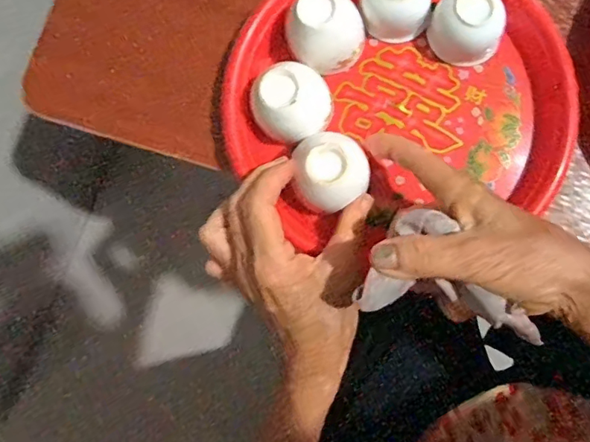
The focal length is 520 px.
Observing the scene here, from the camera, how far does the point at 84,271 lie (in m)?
0.970

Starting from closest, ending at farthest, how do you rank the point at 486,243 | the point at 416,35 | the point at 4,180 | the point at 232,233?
1. the point at 486,243
2. the point at 232,233
3. the point at 416,35
4. the point at 4,180

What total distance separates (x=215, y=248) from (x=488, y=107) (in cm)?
21.5

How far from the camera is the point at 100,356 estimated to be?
3.213ft

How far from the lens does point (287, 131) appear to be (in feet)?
1.134

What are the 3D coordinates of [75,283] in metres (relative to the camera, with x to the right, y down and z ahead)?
(-0.360, 0.096, 0.965)

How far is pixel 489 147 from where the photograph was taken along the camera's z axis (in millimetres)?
360

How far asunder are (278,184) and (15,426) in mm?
753

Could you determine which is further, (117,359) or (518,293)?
(117,359)

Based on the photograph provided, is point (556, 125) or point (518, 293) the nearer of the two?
point (518, 293)

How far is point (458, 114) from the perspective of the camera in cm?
36.4

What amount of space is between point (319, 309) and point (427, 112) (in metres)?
0.164

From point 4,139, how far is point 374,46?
56.5 centimetres

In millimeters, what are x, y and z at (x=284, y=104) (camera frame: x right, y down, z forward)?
(-5, -76, 330)

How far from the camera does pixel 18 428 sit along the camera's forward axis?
0.884 meters

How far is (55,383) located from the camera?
36.24 inches

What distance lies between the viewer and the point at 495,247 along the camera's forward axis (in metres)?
0.265

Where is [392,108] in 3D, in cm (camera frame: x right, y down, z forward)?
(7.4, -8.5, 37.2)

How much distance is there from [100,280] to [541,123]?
32.55 inches

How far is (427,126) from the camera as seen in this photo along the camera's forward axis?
36.9cm

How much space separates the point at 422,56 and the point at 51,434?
84.7 cm

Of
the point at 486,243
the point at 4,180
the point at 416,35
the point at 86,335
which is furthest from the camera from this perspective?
the point at 86,335

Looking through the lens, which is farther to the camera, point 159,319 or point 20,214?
point 159,319
